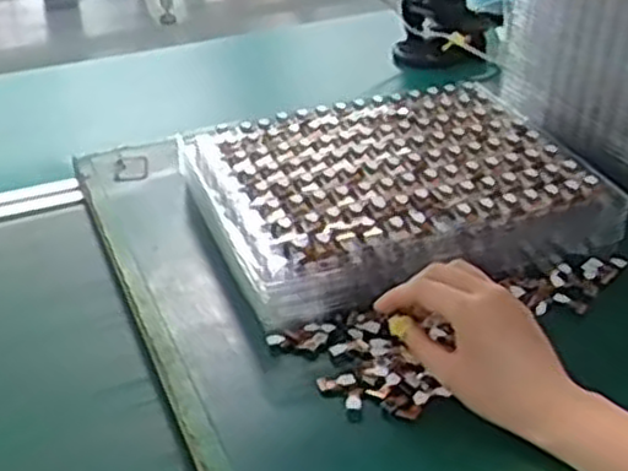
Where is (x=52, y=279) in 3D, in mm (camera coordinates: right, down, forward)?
(-206, 34, 695)

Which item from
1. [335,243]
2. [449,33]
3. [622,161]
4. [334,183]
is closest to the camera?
[335,243]

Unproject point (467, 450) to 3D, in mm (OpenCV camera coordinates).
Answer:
(88, 123, 508)

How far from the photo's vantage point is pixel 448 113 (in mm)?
762

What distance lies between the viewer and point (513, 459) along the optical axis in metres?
0.506

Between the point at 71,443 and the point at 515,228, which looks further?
the point at 515,228

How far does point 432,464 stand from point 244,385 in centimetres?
13.2

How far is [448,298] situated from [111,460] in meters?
0.225

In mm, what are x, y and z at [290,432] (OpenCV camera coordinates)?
(-14, 117, 527)

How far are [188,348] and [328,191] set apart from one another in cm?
16.1

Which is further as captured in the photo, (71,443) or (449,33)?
(449,33)

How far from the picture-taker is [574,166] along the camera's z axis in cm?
67.6

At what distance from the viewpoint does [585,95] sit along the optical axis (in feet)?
2.470

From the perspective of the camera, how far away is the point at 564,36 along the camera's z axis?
2.466 ft

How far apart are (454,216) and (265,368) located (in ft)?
0.577

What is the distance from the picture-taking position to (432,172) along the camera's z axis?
26.78 inches

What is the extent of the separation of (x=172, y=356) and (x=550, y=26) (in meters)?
0.439

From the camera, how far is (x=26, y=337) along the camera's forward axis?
636 millimetres

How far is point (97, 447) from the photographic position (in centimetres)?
54.2

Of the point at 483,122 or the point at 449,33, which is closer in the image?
the point at 483,122

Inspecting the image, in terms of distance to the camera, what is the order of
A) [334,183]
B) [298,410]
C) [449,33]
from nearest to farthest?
[298,410] < [334,183] < [449,33]

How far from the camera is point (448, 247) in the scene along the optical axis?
2.066 ft

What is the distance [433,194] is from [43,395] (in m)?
0.307
